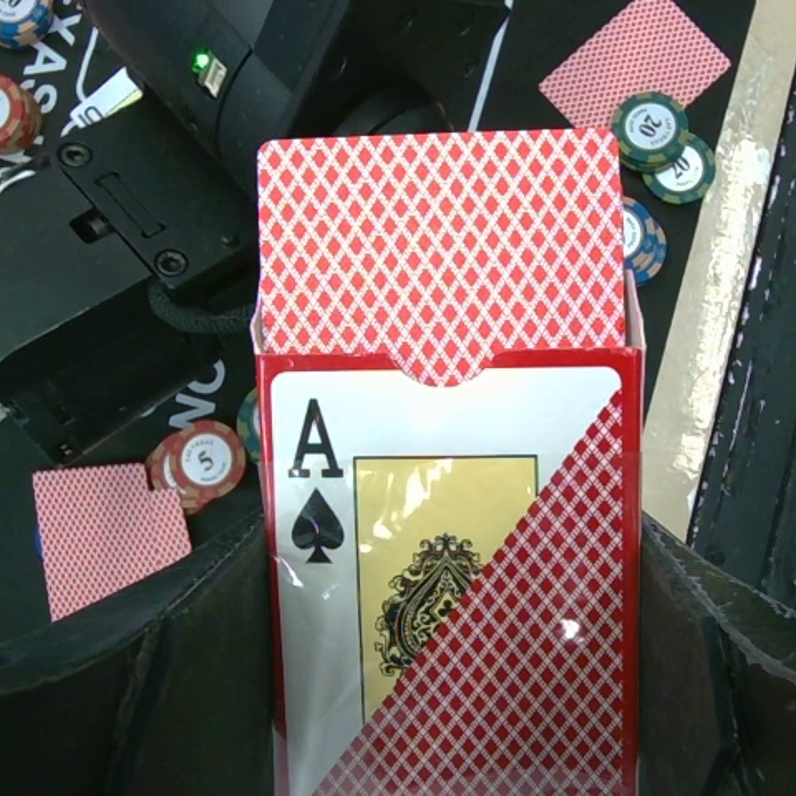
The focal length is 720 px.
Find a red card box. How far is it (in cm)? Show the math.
Location: (441, 274)
Edges: (266, 471), (638, 460)
Span in the image = sqrt((638 - 266)**2 + (471 - 460)**2) = 372 px
Physical span ~ 6.2 cm
Distance from the camera = focal length * physical span / span in the image = 720 * 6.2 / 372 = 12.0 cm
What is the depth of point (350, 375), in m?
0.12
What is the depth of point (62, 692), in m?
0.06
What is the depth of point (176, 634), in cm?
8.4
